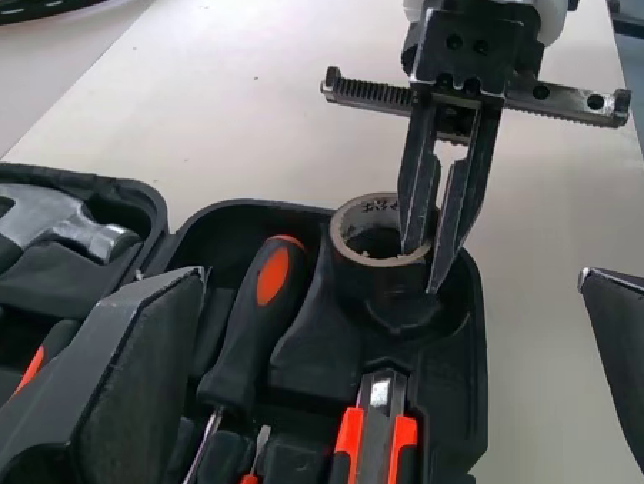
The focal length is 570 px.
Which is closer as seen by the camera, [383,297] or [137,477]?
[137,477]

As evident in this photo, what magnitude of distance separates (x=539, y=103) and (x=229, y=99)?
23.8 cm

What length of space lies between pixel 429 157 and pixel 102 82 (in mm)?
289

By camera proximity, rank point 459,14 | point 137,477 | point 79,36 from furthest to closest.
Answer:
1. point 79,36
2. point 459,14
3. point 137,477

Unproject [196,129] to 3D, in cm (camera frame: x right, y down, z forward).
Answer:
(-8.0, -7.2, 37.0)

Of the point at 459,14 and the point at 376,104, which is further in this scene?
the point at 376,104

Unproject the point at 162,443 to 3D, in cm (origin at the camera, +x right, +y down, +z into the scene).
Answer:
(-2.3, 2.9, 8.0)

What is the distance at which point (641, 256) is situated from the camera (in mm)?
289

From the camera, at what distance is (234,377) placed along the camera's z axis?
0.215 m

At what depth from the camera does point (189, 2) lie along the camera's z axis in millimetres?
499

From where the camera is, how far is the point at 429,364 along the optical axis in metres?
0.220

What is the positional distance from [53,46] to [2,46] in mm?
38

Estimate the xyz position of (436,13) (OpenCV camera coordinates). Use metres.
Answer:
(0.039, -0.078, 0.193)

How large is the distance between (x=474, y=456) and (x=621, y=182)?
0.219 m

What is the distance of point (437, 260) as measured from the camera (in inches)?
8.74

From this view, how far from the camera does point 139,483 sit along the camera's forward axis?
0.072m

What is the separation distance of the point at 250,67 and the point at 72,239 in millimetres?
207

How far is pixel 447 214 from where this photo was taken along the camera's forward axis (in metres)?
0.214

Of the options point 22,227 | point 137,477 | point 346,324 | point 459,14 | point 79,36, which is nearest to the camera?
point 137,477

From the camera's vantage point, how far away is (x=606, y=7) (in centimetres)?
50.8

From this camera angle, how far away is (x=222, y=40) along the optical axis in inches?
17.76

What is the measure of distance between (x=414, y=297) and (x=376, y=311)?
18mm

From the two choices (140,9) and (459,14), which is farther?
(140,9)
